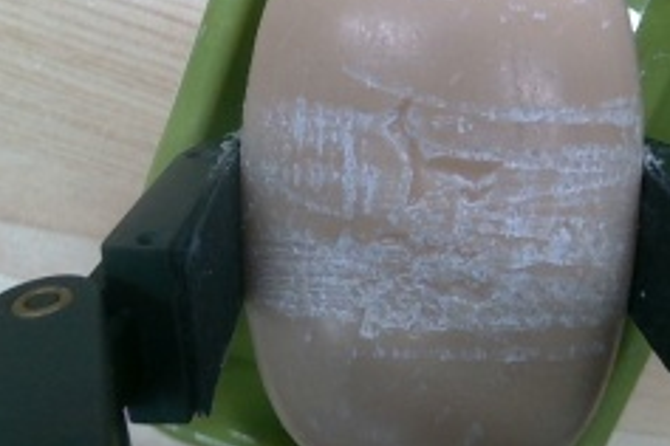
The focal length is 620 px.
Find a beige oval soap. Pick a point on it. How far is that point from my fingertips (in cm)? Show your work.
Where the fingertips would meet: at (440, 196), depth ≈ 11.2 cm
Beige oval soap: at (445, 139), depth ≈ 7.1 cm
Ahead = object depth - fingertip depth = 7.1 - 11.2 = -4.1 cm
Right of the fingertips ≈ -0.3 cm
Down from the fingertips ≈ -0.9 cm
Distance = sqrt(ahead^2 + right^2 + down^2) = sqrt((-4.1)^2 + (-0.3)^2 + (-0.9)^2) = 4.2 cm
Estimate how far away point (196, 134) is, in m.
0.10
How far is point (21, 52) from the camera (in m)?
0.13
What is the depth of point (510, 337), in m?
0.08
